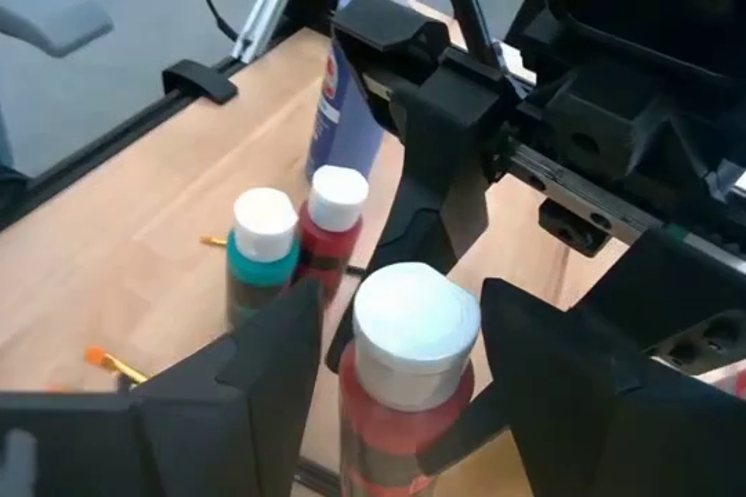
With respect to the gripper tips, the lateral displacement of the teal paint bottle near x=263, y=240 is 0.06 m to the left.
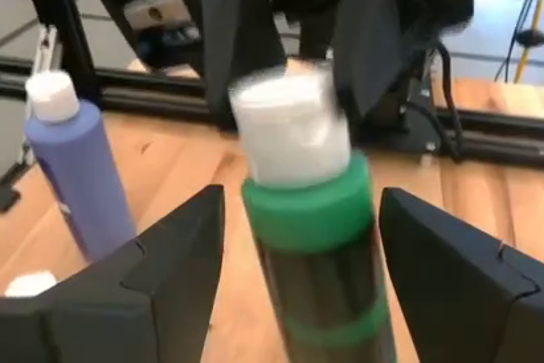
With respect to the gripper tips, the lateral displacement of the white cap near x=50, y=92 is 0.15 m to the left.
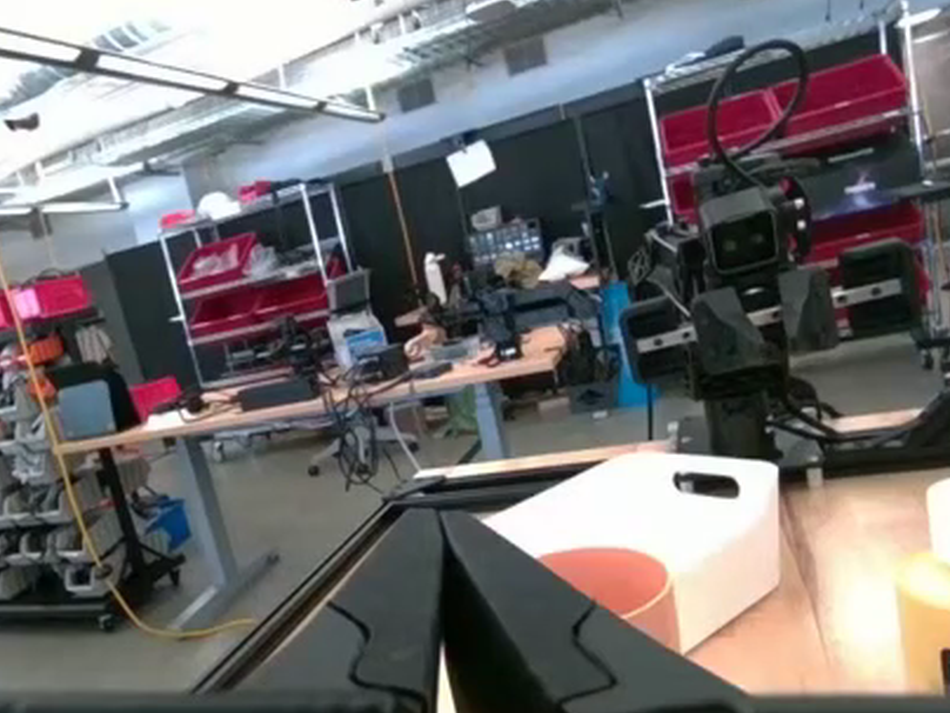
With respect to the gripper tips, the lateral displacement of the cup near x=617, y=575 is 0.10 m to the right.
